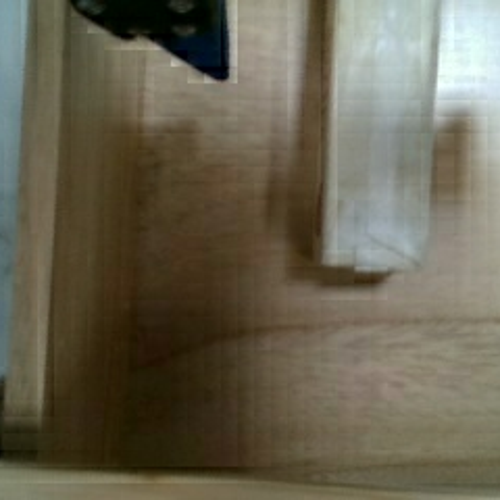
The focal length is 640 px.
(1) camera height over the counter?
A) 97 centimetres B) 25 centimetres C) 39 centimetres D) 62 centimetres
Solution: B
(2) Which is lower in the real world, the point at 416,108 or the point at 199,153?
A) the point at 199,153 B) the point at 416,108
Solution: A
